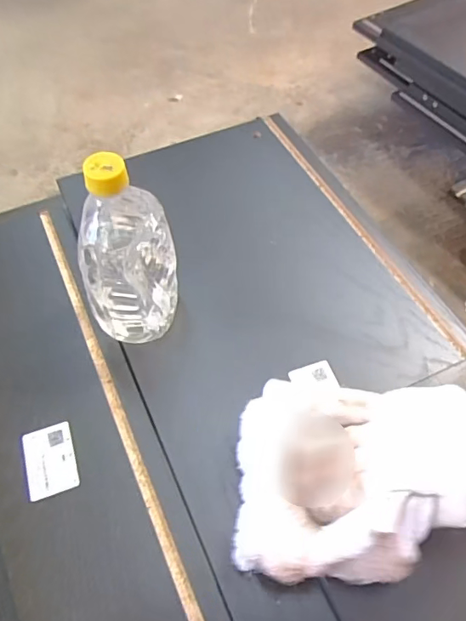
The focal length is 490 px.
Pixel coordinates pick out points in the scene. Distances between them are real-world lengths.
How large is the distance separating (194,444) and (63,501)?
0.117 meters

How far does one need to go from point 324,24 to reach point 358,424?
152.9 cm

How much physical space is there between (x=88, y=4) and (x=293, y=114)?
85.0 centimetres

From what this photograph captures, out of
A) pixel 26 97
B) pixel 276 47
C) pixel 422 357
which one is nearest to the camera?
pixel 422 357

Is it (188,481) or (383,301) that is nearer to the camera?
(188,481)

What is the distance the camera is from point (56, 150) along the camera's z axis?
4.105 feet

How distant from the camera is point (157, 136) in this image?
129.2 cm

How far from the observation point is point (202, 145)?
64.7 centimetres

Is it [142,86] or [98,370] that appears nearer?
[98,370]

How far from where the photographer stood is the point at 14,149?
122.8 centimetres

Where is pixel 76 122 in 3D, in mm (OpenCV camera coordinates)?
(-421, -508, 1319)

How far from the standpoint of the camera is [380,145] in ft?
4.066

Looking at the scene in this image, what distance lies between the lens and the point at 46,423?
17.48 inches

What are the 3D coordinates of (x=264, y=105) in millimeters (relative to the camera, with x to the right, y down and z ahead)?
(86, -556, 1325)

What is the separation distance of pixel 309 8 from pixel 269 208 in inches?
52.10

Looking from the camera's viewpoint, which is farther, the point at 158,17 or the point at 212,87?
the point at 158,17

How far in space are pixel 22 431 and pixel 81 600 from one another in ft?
0.491

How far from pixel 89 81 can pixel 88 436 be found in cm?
125.7

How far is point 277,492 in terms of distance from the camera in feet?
1.232

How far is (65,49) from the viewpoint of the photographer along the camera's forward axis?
143.1 centimetres

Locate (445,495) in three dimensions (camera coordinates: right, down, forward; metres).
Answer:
(0.140, 0.122, 0.323)

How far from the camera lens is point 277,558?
34.5 cm

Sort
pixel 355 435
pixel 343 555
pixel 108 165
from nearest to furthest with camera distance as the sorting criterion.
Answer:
pixel 343 555
pixel 108 165
pixel 355 435
